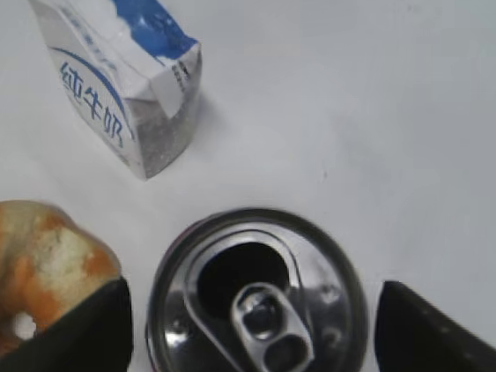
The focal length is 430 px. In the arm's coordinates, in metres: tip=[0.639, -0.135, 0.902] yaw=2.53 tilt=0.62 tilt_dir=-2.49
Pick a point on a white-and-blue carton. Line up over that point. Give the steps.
White-and-blue carton: at (125, 84)
Spot straight below the gripper: (201, 306)
Offset right in the image ≈ -0.044 m
Offset up in the image ≈ 0.089 m
Image right, in the arm's axes = (cos(yaw), sin(yaw)) = (cos(2.53), sin(2.53)) = (-0.819, 0.574)
Image up, in the arm's axes = (-sin(yaw), cos(yaw)) = (-0.574, -0.819)
Move = offset right × image right + offset up × image up = -0.044 × (-0.819, 0.574) + 0.089 × (-0.574, -0.819) = (-0.015, -0.098) m
Target = tip + move = (0.639, -0.135) + (-0.015, -0.098) = (0.624, -0.233) m
Length of the move = √((-0.015)² + (-0.098)²) = 0.099 m
Lined up before the move (within 0.02 m)? 0.099 ≥ 0.02, so no
